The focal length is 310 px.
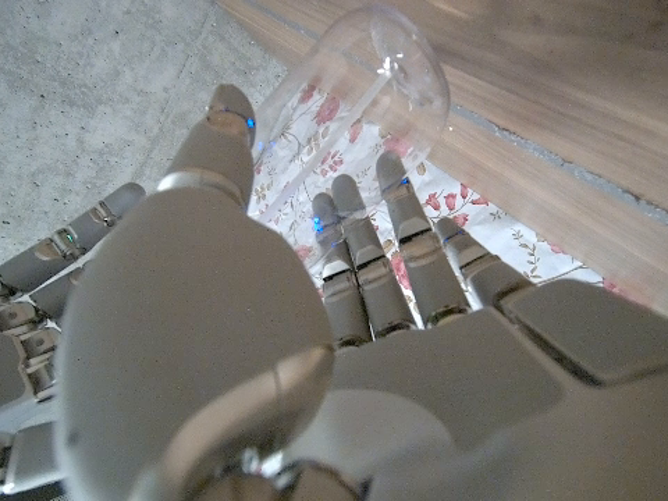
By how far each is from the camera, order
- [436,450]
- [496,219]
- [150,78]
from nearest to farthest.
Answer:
1. [436,450]
2. [496,219]
3. [150,78]

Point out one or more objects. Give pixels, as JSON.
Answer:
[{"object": "bottle", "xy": [372, 56]}]

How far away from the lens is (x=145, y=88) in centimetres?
62.9

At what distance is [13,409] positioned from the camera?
164mm

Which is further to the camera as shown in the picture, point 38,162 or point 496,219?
point 38,162

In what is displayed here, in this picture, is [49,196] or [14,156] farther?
[49,196]

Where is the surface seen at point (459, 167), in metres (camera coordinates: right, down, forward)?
(0.165, -0.099, 0.409)

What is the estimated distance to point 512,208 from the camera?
39.8 centimetres

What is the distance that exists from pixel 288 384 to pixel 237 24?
79.7 centimetres

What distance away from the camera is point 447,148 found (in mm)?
368

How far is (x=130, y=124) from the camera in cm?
65.1

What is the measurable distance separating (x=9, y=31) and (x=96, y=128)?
6.50 inches

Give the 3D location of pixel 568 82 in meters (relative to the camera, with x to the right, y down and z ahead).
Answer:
(0.102, -0.067, 0.138)

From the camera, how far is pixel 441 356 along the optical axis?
62mm

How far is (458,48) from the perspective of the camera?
17.3 centimetres

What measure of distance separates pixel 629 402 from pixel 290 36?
502 mm

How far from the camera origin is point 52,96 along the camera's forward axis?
0.552 meters

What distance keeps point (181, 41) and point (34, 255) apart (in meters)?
0.586
